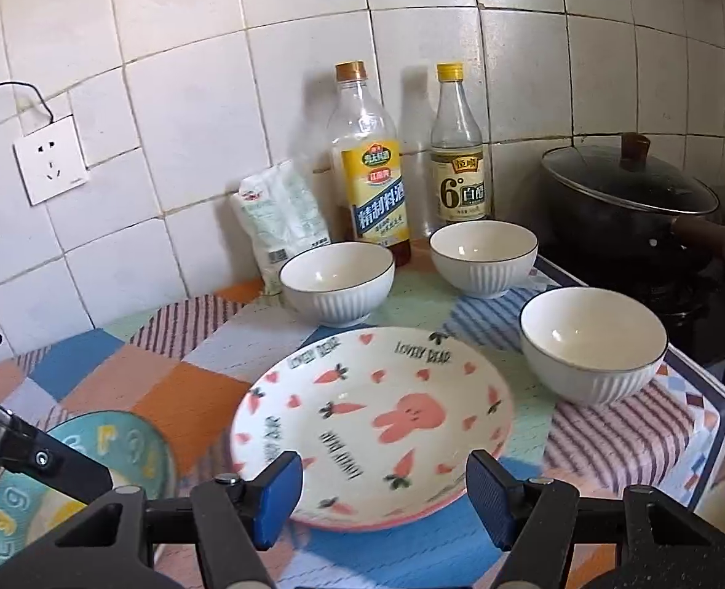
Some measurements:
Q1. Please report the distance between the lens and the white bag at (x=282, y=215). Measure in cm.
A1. 54.1 cm

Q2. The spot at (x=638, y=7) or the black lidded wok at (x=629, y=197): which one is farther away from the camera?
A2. The spot at (x=638, y=7)

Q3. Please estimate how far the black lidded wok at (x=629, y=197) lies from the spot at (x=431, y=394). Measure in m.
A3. 0.324 m

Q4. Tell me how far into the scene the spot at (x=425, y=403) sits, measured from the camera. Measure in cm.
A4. 34.4 cm

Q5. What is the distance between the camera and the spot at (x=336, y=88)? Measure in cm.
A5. 53.5 cm

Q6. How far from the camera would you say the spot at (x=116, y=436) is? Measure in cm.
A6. 33.1 cm

